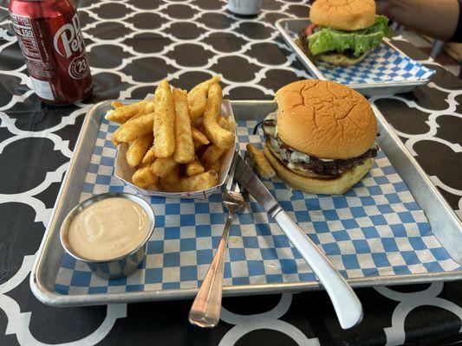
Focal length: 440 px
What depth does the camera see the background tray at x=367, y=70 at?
68.4 cm

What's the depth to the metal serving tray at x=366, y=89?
59.9 cm

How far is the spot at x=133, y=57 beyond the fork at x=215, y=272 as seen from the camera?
31.0 cm

